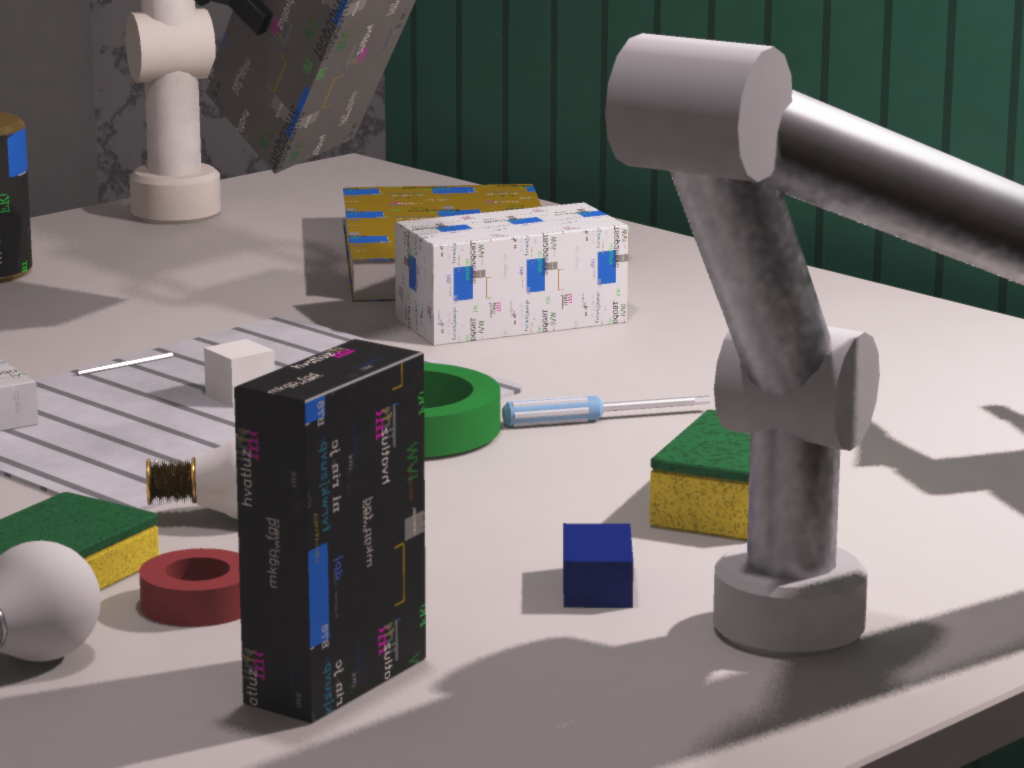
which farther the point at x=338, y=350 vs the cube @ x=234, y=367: cube @ x=234, y=367
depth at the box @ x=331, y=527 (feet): 4.1
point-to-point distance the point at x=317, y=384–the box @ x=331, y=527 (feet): 0.2
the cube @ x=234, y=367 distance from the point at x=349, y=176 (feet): 2.0
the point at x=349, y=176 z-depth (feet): 7.4
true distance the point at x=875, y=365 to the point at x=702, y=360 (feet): 1.5
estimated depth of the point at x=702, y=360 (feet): 5.8
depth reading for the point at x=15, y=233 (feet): 6.4
